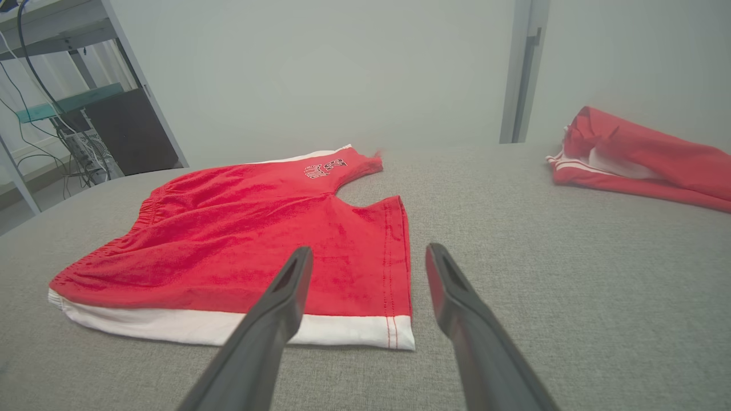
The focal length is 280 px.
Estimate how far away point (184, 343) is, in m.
0.207
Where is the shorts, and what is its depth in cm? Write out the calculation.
Position in the image: (257, 240)
Edges: (111, 241), (409, 248)
Span in the image = sqrt((409 - 111)**2 + (248 - 241)**2) = 298 px
Real span ~ 28.0 cm
Distance = focal length * real span / span in the image = 280 * 28.0 / 298 = 26.3 cm
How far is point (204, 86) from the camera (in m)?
0.752
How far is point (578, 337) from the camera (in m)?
0.171
